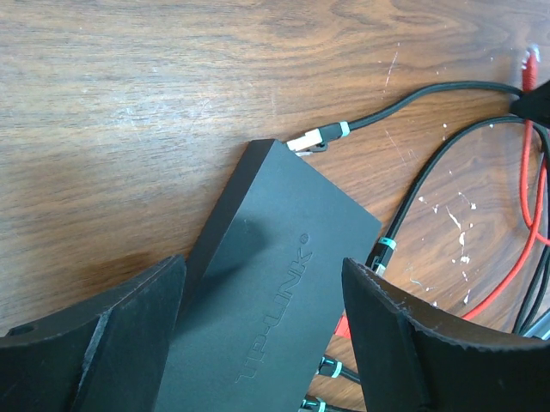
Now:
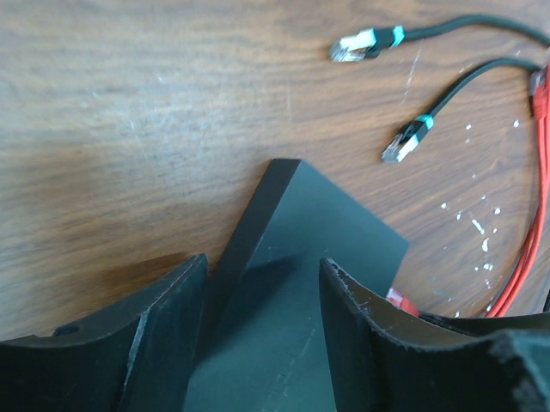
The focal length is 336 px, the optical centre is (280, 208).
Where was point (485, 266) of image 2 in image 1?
[463, 259]
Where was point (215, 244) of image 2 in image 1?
[202, 223]
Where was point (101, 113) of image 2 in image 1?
[100, 98]
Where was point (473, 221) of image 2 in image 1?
[450, 215]
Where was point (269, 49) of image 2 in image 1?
[255, 46]
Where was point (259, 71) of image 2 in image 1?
[246, 66]
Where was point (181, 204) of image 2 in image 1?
[172, 185]
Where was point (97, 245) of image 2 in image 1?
[93, 219]
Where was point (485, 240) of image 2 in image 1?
[462, 234]
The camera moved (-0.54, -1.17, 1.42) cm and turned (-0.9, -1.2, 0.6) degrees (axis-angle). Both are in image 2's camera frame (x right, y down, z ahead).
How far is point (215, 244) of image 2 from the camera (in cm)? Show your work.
Same point in image 1: (202, 223)
Lens distortion: small
Without the rotation = (202, 223) rotated by (0.9, 1.2, -0.6) degrees = (210, 218)
Shift in y = 218 - 244 = -26 px
Pixels from centre = 218 - 208 = 10 px
Depth = (focal length * move down - pixels from centre * move ahead) / shift = (336 * (-1.17) - 10 * 1.42) / (-26) = (-393.12 - 14.2) / (-26) = -407.32 / (-26) = 15.7 cm
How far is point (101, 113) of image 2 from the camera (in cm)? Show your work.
Same point in image 1: (100, 98)
Lens distortion: small
Without the rotation = (100, 98) rotated by (0.9, 1.2, -0.6) degrees = (107, 95)
Shift in y = 95 - 113 = -18 px
Pixels from centre = 95 - 208 = -113 px
Depth = (focal length * move down - pixels from centre * move ahead) / shift = (336 * (-1.17) - (-113) * 1.42) / (-18) = (-393.12 - (-160.46)) / (-18) = -232.66 / (-18) = 12.9 cm
